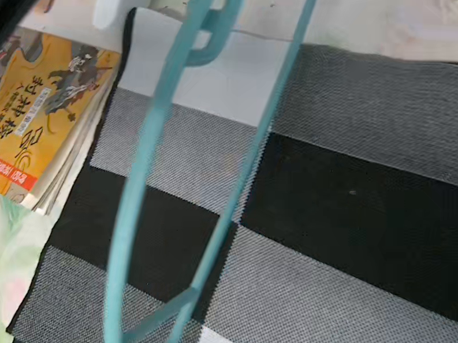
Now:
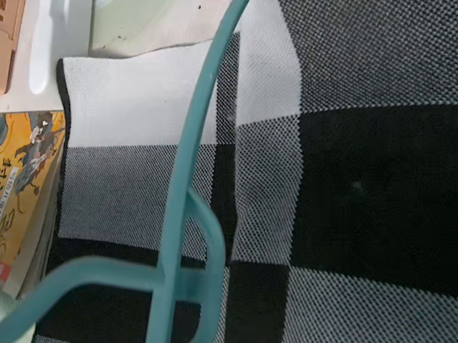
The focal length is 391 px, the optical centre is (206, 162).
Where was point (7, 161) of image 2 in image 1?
[38, 80]
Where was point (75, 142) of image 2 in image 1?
[126, 85]
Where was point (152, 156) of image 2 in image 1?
[203, 121]
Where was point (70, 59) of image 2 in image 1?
[138, 8]
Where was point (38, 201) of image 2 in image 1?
[73, 127]
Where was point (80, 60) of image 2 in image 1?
[148, 13]
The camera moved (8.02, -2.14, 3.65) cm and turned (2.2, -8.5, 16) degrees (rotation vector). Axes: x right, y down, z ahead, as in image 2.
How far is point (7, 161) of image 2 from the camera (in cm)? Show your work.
In image 1: (38, 80)
Lens distortion: small, but non-square pixels can throw off triangulation
Estimated depth: about 41.5 cm
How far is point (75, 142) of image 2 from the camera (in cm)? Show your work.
In image 1: (126, 85)
Lens distortion: small, but non-square pixels can throw off triangulation
Estimated depth: about 35.1 cm
